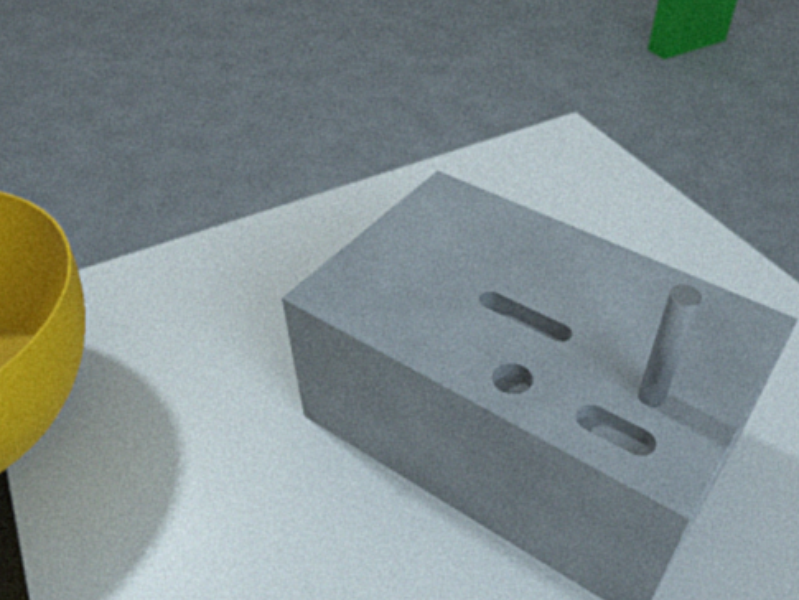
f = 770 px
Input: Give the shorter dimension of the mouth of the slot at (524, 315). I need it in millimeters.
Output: 10
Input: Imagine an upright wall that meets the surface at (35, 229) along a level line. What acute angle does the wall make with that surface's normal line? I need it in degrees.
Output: 84
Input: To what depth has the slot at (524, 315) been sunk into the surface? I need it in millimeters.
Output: 9
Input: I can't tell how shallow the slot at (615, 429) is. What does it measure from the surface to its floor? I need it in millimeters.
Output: 7
